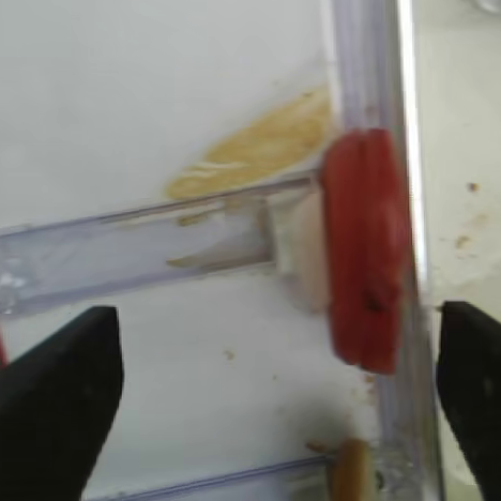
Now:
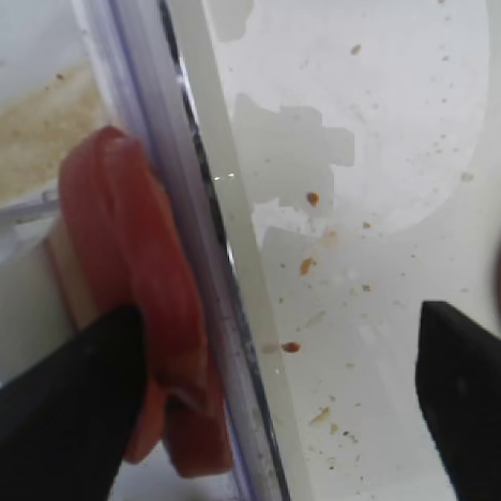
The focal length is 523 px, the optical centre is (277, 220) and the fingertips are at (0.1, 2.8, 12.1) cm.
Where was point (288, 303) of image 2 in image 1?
[444, 270]
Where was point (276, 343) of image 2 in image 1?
[431, 302]
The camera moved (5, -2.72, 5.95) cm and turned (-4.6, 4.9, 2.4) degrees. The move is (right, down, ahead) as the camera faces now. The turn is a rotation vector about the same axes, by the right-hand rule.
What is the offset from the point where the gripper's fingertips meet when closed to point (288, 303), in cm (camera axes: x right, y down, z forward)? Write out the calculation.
Same point in image 1: (444, 270)
Lens distortion: small
Without the rotation = (444, 270) rotated by (4.6, -4.9, -2.4) degrees = (396, 221)
Disparity in x = 396 - 288 = 108 px
Pixels from centre = 396 - 277 = 119 px
Depth = (focal length * move right - pixels from centre * move ahead) / disparity = (523 * 5 - 119 * 5.95) / 108 = (2615 - 708.05) / 108 = 1906.95 / 108 = 17.7 cm
Right of the camera = (x - centre x) * depth / focal length = (288 - 277) * 17.7 / 523 = 0.4 cm
Down from the camera = (y - centre y) * depth / focal length = (303 - 220) * 17.7 / 523 = 2.8 cm
Offset = (right, down, depth) - fingertips = (0.4, 2.8, 17.7) - (0.1, 2.8, 12.1) = (0.3, 0.0, 5.6) cm
Between the fingers? no
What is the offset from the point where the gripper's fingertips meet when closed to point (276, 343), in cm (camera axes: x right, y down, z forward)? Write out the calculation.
Same point in image 1: (431, 302)
Lens distortion: small
Without the rotation = (431, 302) rotated by (4.6, -4.9, -2.4) degrees = (385, 253)
Disparity in x = 385 - 276 = 109 px
Pixels from centre = 385 - 277 = 108 px
Depth = (focal length * move right - pixels from centre * move ahead) / disparity = (523 * 5 - 108 * 5.95) / 109 = (2615 - 642.6) / 109 = 1972.4 / 109 = 18.1 cm
Right of the camera = (x - centre x) * depth / focal length = (276 - 277) * 18.1 / 523 = 0.0 cm
Down from the camera = (y - centre y) * depth / focal length = (343 - 220) * 18.1 / 523 = 4.3 cm
Offset = (right, down, depth) - fingertips = (0.0, 4.3, 18.1) - (0.1, 2.8, 12.1) = (-0.1, 1.5, 6.0) cm
Between the fingers? no
